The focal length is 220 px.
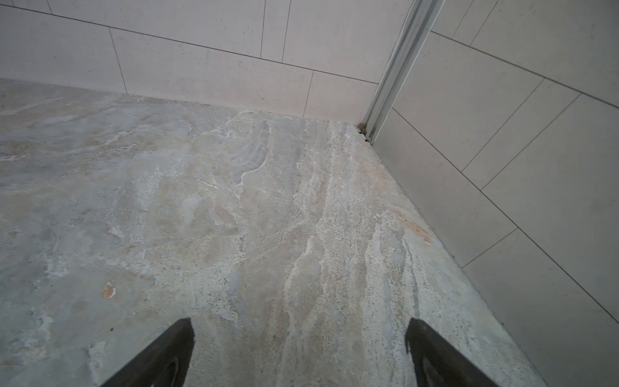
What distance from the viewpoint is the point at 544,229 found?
0.732ft

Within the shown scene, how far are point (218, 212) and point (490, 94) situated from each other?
13.74 inches

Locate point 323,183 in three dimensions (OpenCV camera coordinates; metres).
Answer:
(0.031, -0.026, 0.297)

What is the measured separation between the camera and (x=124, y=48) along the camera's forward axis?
0.319 metres

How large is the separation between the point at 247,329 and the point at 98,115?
0.338 m

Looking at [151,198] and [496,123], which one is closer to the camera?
[151,198]

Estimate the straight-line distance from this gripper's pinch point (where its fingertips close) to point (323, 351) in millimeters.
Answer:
85

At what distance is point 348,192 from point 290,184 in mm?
79

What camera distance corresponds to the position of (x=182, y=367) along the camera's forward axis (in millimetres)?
86

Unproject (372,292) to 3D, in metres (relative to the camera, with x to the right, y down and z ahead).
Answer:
(0.067, 0.076, 0.202)

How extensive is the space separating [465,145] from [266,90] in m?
0.323

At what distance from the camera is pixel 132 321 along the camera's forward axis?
0.148 meters

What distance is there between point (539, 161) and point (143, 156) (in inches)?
17.13

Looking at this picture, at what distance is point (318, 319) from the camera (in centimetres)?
17.5

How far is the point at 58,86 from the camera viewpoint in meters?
0.324

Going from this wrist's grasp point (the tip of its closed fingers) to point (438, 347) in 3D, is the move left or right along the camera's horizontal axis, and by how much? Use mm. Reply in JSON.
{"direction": "right", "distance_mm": 47}

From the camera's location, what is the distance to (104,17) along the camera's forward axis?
0.974ft

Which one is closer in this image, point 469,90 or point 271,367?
point 271,367

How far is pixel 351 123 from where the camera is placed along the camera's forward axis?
472mm

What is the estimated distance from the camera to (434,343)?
0.074 m

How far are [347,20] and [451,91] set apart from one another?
0.194 meters

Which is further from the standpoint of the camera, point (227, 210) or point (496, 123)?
point (496, 123)

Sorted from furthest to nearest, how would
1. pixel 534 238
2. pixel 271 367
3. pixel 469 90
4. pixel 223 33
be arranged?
1. pixel 223 33
2. pixel 469 90
3. pixel 534 238
4. pixel 271 367

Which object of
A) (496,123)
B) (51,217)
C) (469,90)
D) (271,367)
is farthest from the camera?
(469,90)

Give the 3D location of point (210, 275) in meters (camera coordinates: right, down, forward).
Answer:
(-0.074, 0.055, 0.180)

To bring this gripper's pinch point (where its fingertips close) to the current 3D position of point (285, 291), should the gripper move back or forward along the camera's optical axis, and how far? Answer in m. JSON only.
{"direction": "forward", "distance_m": 0.090}

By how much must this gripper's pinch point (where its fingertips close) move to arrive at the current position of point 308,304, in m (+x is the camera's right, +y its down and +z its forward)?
(0.008, 0.027, 0.086)
